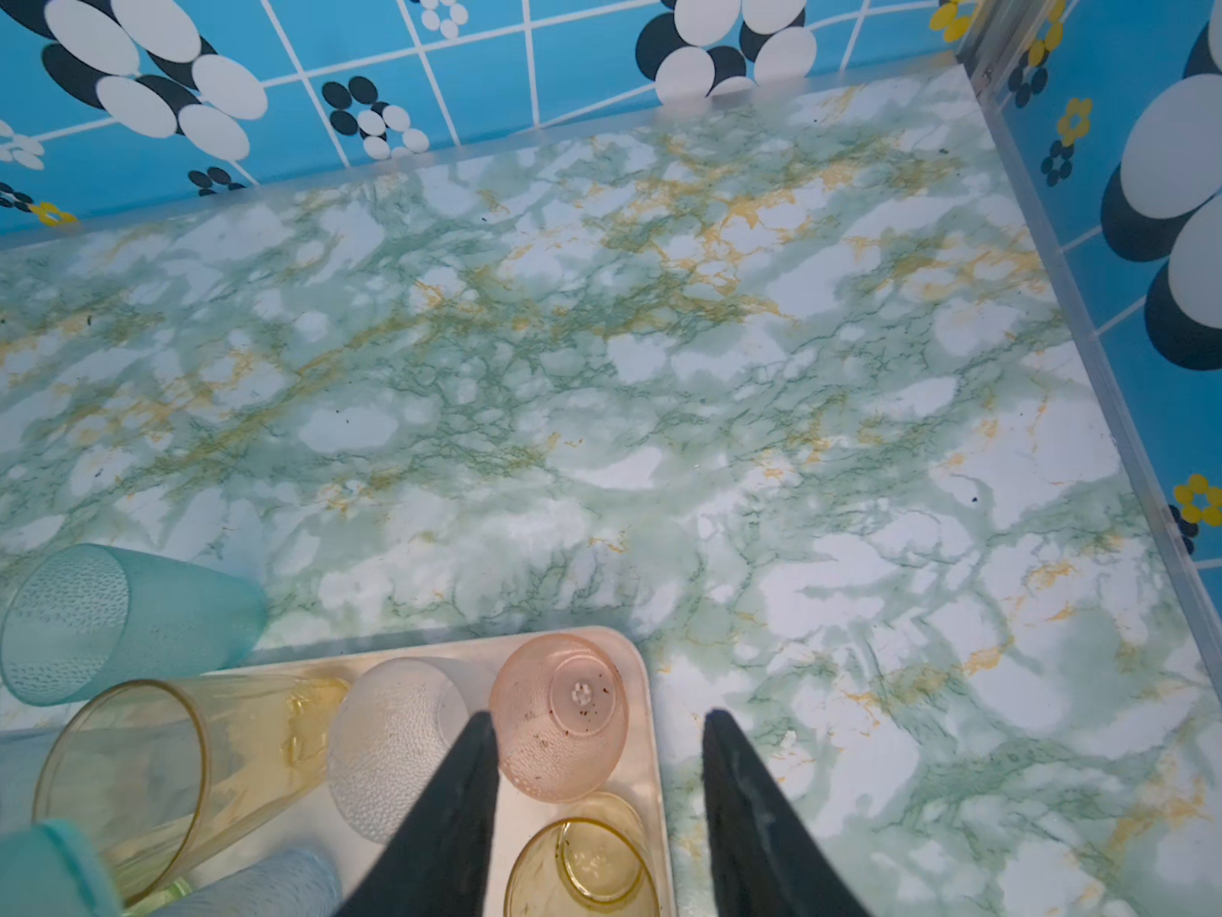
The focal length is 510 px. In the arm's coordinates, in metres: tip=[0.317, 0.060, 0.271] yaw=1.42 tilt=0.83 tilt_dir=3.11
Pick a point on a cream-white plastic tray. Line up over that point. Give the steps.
Cream-white plastic tray: at (308, 826)
Where the gripper would land: (640, 672)
Gap right in the picture ≈ -0.222 m
Gap up in the picture ≈ -0.088 m
Picture right, in the arm's axes = (cos(yaw), sin(yaw)) = (cos(1.42), sin(1.42)) = (0.150, 0.989)
Picture up, in the arm's axes = (-sin(yaw), cos(yaw)) = (-0.989, 0.150)
Move = gap right · picture right + gap up · picture up = -0.222 · (0.150, 0.989) + (-0.088) · (-0.989, 0.150) = (0.054, -0.233) m
Target = tip + move = (0.317, 0.060) + (0.054, -0.233) = (0.371, -0.173) m
Length of the move = √(0.054² + (-0.233)²) = 0.239 m
Lined up already (within 0.02 m)? 0.239 ≥ 0.02, so no
